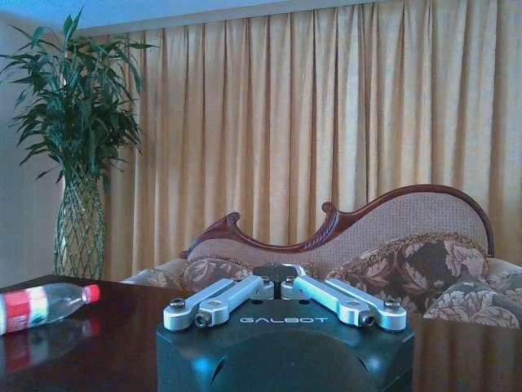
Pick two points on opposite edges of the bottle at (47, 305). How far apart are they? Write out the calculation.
Physical size ≈ 6.3 cm
Edges: (42, 285), (52, 321)
Apparent size = √((52 − 42)² + (321 − 285)²) = 37 px
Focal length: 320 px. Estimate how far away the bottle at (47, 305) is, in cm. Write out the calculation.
Distance = focal length × physical size ÷ apparent size = 320 × 6.3 ÷ 37 = 54.5 cm
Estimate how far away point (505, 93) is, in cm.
202.8
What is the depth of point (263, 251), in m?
1.87
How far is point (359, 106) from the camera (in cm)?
221.3
